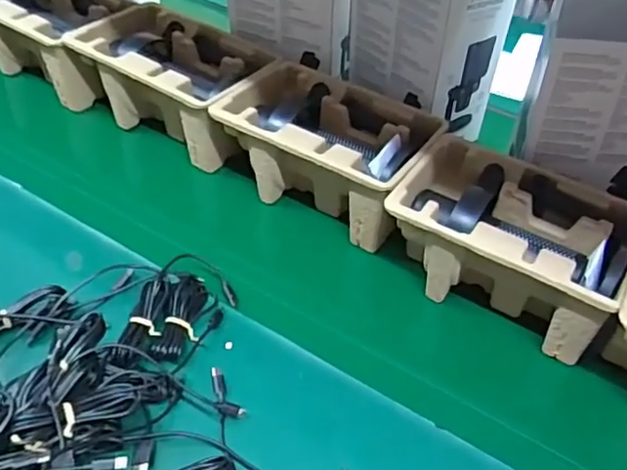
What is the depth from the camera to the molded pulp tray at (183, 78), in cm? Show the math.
Edges: (66, 41), (274, 58)
Real span parallel to the image plane ≈ 26.1 cm
Apparent span = √((274 - 66)² + (58 - 41)²) = 209 px
Focal length ≈ 600 px
Depth = focal length × real span / apparent span = 600 × 26.1 / 209 = 74.9 cm
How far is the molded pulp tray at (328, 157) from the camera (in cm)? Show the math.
Edges: (212, 104), (392, 190)
Real span parallel to the image plane ≈ 22.4 cm
Apparent span = √((392 - 212)² + (190 - 104)²) = 199 px
Depth = focal length × real span / apparent span = 600 × 22.4 / 199 = 67.5 cm
